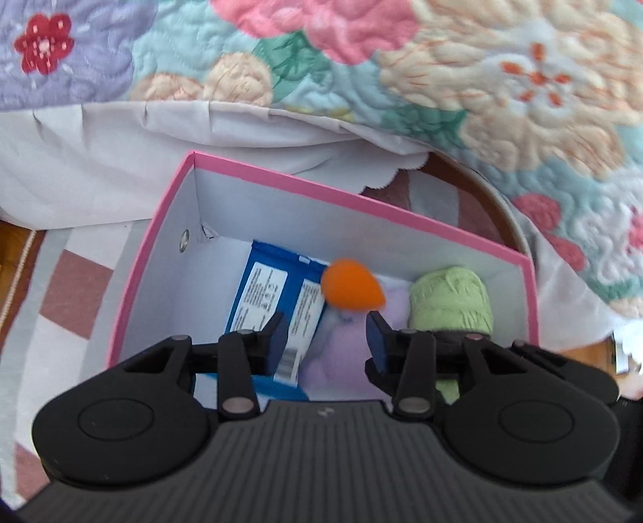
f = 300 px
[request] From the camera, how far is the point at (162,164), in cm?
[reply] The camera is 21.3 cm from the point at (162,164).
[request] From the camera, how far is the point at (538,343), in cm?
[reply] The camera is 19.1 cm from the point at (538,343).
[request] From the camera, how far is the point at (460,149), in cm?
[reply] The camera is 19.0 cm from the point at (460,149).
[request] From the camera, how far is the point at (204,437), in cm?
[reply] The camera is 4.7 cm from the point at (204,437).
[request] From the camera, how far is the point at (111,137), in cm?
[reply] The camera is 17.4 cm from the point at (111,137).
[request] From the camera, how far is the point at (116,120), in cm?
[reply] The camera is 16.8 cm from the point at (116,120).
